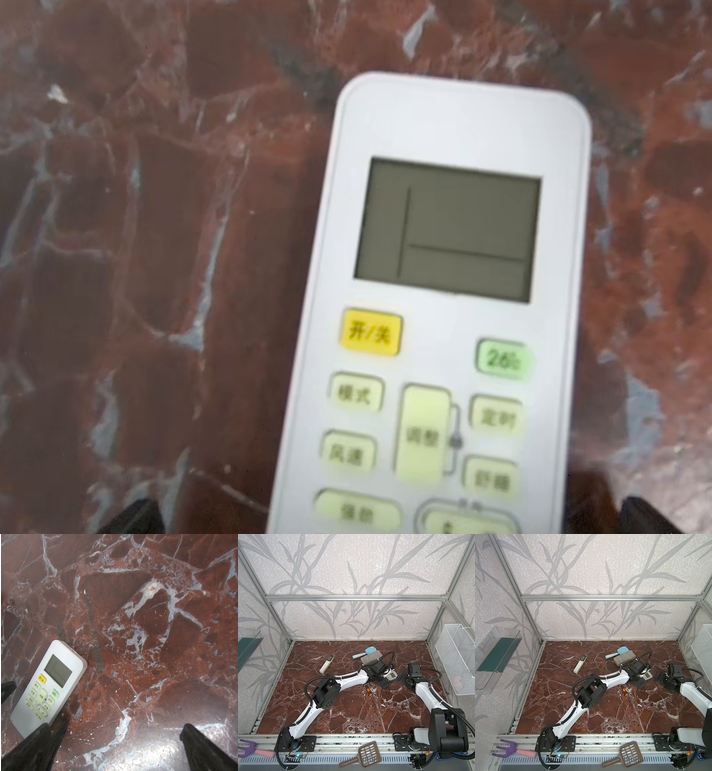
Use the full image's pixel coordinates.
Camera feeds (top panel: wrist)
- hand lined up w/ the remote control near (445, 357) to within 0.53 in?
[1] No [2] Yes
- [1]
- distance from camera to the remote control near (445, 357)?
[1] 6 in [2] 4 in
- [2]
